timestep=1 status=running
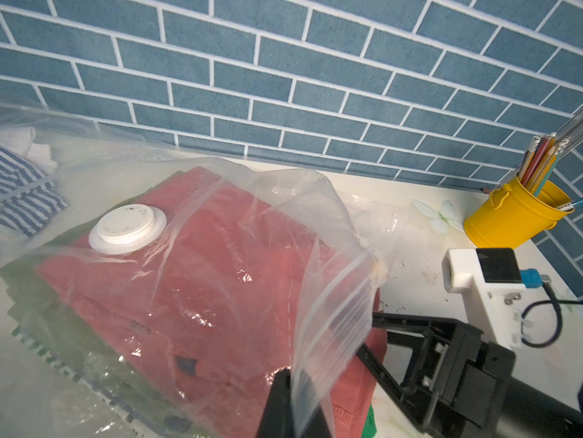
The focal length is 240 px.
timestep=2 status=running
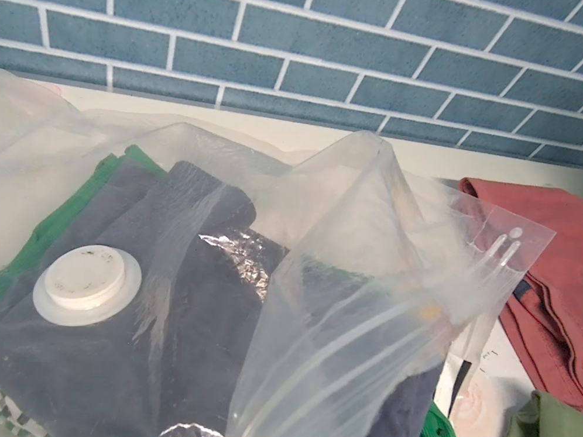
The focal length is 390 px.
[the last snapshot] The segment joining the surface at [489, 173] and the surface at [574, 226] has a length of 116 mm.
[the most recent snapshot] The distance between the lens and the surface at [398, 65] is 494 mm.
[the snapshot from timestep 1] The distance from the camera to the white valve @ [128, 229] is 205 mm.
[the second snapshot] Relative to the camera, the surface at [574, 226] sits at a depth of 472 mm.
